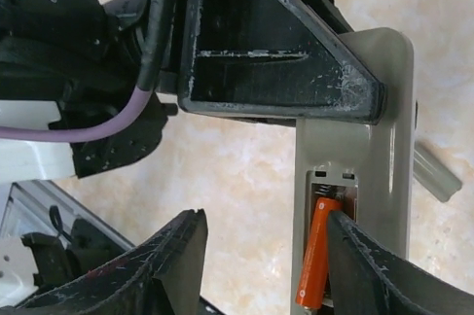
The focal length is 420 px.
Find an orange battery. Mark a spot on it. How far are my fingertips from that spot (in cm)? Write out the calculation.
Where the fingertips would meet: pixel (262, 217), depth ≈ 14.9 cm
Orange battery: pixel (314, 262), depth ≈ 16.1 cm
Forward = object depth − fingertip depth = 16.1 − 14.9 = 1.2 cm
Right of the fingertips ≈ 2.0 cm
Down from the fingertips ≈ 1.9 cm
Total distance = √(forward² + right² + down²) = √(1.2² + 2.0² + 1.9²) = 3.0 cm
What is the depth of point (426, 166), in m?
0.374
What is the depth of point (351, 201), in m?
0.156
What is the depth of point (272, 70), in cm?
16.5
